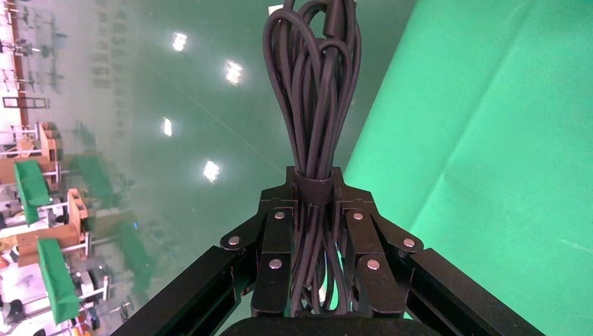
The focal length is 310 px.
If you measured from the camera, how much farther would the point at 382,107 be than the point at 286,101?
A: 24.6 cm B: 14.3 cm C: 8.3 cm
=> A
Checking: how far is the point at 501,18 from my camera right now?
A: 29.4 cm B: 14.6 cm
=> A
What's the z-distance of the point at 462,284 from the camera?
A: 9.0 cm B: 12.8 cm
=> A
